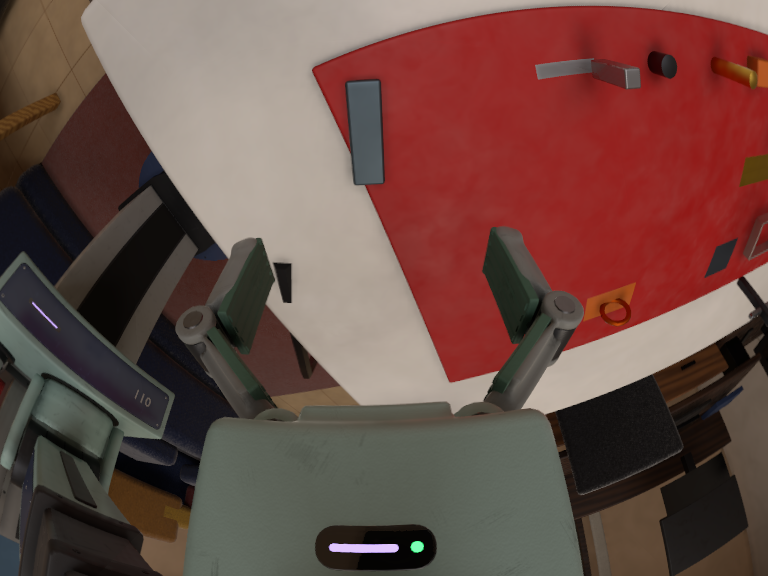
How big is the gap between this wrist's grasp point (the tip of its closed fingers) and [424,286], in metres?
0.26

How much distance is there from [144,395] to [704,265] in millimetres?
993

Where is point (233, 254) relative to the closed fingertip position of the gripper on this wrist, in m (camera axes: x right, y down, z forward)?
(-0.058, 0.002, -0.017)

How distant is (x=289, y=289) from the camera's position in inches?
15.36

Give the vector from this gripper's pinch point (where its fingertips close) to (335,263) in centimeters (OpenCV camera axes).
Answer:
(-5.4, -1.3, 23.3)

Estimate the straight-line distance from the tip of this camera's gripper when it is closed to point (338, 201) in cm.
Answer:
19.7

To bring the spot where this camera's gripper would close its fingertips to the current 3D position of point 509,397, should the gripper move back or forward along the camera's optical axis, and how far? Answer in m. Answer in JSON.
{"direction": "back", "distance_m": 0.058}

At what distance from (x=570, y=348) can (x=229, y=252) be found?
570 mm

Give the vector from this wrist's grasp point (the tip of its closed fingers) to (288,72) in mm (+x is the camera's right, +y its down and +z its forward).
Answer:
(-79, -170, 85)

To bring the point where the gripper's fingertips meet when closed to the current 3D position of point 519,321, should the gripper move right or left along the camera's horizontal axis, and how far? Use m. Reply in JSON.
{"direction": "right", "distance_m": 0.051}

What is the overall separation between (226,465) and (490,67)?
0.30m

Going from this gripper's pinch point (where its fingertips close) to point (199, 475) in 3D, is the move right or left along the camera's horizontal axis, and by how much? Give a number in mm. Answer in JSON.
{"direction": "left", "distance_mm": 32}

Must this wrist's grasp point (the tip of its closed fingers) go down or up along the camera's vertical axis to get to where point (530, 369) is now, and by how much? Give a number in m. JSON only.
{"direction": "down", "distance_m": 0.039}

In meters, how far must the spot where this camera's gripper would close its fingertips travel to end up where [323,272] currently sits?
0.25

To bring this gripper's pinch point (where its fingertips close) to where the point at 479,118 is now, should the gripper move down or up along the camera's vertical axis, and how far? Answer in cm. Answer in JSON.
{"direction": "up", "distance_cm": 13.6}

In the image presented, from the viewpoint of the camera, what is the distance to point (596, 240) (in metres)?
0.34

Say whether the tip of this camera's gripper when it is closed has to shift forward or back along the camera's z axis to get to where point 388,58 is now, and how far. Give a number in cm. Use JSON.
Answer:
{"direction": "forward", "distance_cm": 7.5}

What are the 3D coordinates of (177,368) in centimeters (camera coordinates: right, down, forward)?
(-112.9, 44.0, 144.2)

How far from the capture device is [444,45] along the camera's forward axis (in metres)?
0.20

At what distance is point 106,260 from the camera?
0.55 metres
